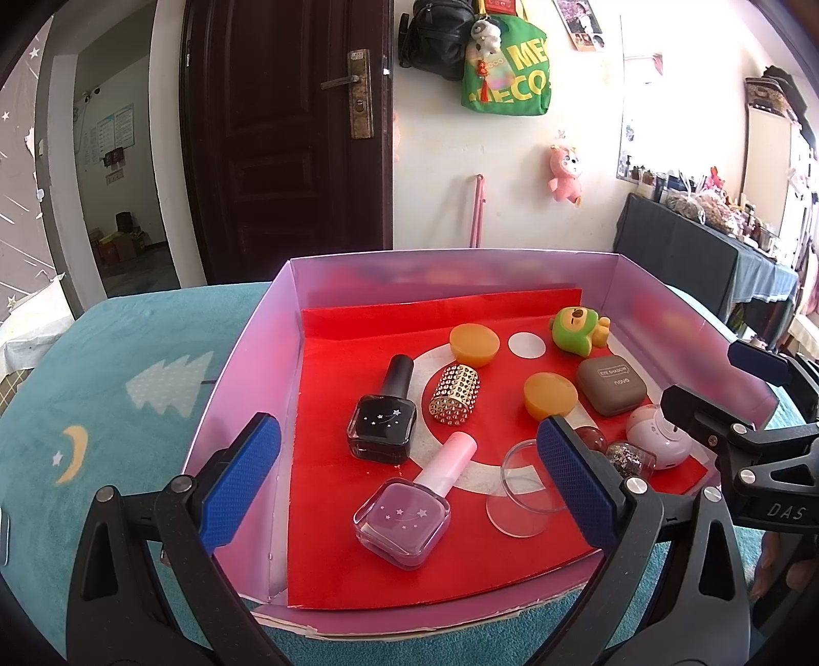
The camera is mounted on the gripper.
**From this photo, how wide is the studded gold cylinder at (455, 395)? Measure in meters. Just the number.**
0.025

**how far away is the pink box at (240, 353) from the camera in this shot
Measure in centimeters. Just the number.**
13.9

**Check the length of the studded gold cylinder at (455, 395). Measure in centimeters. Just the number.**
3.8

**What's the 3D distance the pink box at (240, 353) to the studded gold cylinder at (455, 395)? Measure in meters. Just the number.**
0.117

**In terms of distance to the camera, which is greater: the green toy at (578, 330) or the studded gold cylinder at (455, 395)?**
green toy

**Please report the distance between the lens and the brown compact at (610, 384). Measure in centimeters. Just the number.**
18.1

